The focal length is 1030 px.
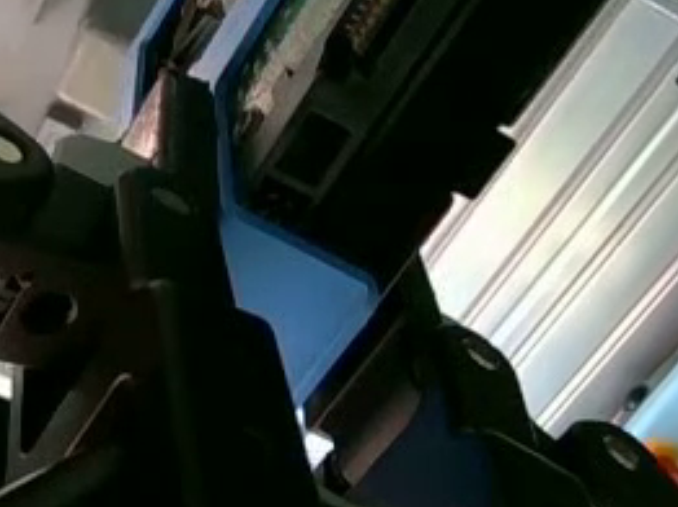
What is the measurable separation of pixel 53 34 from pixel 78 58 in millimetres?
15

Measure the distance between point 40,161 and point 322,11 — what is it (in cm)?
4.7

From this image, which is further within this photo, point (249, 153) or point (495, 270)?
point (495, 270)

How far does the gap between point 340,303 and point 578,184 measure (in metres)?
0.417

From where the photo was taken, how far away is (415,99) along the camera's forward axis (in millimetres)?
131

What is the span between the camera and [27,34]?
446mm

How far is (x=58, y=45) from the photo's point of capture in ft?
1.479

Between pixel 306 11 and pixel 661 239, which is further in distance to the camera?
pixel 661 239

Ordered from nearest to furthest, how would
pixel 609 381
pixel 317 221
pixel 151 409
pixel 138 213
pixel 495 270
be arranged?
1. pixel 151 409
2. pixel 138 213
3. pixel 317 221
4. pixel 495 270
5. pixel 609 381

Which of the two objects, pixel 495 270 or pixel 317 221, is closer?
pixel 317 221

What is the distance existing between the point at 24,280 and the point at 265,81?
5.4 centimetres

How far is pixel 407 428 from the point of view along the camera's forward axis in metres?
0.125

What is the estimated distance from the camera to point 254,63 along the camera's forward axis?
0.495 feet

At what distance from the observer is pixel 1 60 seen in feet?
1.479

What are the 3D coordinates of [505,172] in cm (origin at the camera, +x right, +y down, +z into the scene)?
(8.1, -4.0, 52.4)

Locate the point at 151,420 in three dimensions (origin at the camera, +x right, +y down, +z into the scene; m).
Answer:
(-0.016, 0.014, 0.085)

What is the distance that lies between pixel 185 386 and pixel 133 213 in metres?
0.029

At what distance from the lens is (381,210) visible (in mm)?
137

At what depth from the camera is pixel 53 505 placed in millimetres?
75

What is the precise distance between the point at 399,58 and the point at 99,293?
49mm

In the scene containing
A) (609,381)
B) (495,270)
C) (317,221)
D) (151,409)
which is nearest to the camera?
(151,409)

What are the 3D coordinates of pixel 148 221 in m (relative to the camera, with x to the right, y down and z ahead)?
(-0.020, -0.003, 0.107)

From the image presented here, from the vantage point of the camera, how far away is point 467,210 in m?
0.533
